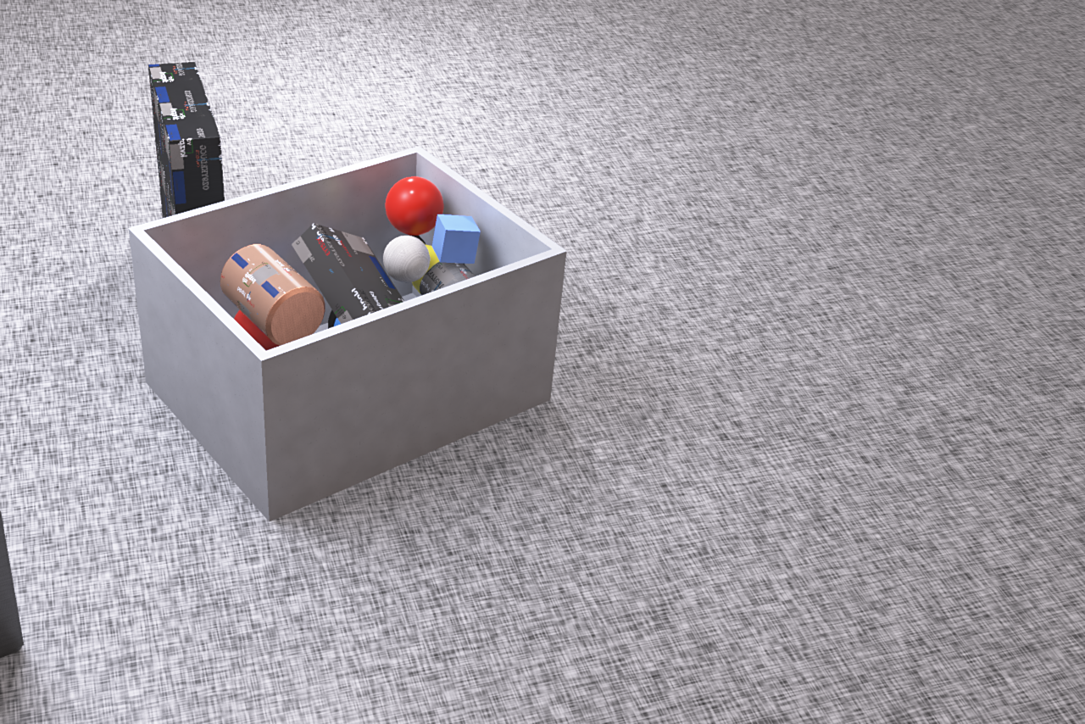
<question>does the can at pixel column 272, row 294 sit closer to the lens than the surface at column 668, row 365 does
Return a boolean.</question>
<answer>true</answer>
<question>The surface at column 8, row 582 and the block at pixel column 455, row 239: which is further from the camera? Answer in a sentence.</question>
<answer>The block at pixel column 455, row 239 is more distant.</answer>
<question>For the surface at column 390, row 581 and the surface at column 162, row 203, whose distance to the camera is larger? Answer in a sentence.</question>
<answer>That's the surface at column 162, row 203.</answer>
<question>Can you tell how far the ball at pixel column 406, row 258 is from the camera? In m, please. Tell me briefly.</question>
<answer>Roughly 1.62 meters.</answer>
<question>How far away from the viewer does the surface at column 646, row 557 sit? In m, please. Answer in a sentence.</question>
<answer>It's about 1.49 meters away.</answer>
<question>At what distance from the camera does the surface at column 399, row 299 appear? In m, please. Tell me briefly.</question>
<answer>Roughly 1.62 meters from the viewpoint.</answer>
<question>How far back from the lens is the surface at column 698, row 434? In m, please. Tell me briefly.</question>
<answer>Approximately 1.68 meters.</answer>
